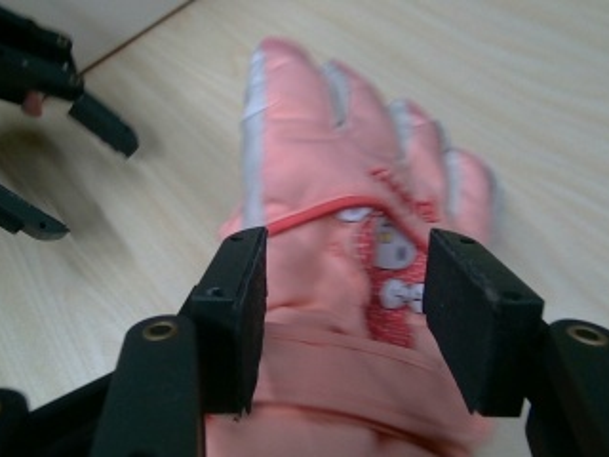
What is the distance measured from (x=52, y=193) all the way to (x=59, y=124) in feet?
0.193

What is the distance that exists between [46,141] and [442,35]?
0.280m

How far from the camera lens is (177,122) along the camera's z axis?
274mm

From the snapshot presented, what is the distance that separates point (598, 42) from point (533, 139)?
3.35 inches

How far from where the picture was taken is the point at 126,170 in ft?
0.863

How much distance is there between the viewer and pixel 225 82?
0.284 m

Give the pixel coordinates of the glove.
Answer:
(351,191)

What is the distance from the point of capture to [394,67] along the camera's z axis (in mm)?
266

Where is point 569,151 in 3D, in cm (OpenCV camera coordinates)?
(14.3, -4.2, 22.2)

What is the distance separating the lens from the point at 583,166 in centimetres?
21.7

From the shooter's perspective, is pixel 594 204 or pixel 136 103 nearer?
pixel 594 204

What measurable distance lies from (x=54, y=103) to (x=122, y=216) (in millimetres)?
126

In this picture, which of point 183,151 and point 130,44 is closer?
point 183,151

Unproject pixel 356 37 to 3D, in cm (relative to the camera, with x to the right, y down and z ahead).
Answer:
(3.6, -13.2, 28.4)

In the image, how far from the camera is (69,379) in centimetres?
20.7

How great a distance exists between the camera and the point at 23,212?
0.199m

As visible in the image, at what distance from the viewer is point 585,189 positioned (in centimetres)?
21.1

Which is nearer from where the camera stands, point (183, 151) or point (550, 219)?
point (550, 219)
